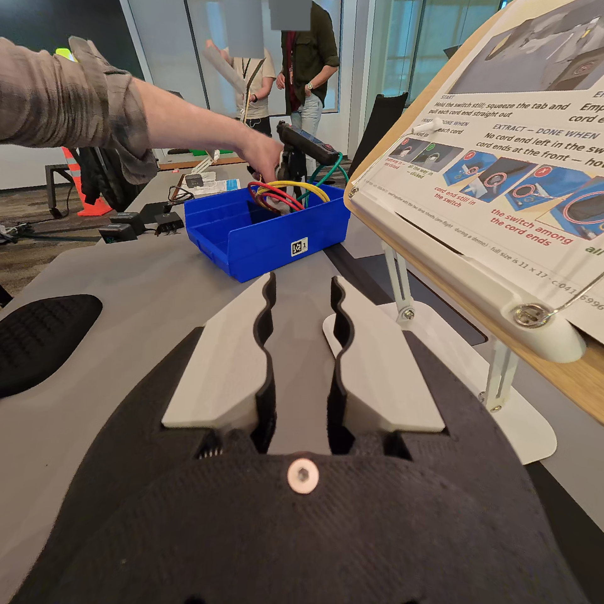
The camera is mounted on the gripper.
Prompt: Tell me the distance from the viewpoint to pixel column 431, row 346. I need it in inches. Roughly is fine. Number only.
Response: 12

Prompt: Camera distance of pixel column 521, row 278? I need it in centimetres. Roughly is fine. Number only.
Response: 12

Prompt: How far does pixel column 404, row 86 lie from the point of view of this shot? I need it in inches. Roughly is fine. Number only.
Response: 180

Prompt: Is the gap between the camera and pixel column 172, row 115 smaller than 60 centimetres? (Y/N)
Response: Y

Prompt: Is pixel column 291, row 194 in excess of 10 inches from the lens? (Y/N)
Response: Y

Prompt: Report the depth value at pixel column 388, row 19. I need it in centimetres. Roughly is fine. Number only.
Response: 373

